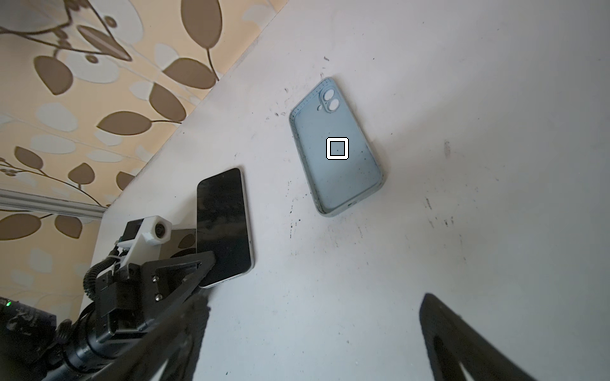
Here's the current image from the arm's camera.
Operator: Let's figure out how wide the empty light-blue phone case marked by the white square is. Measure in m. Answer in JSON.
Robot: {"answer_m": 0.077}
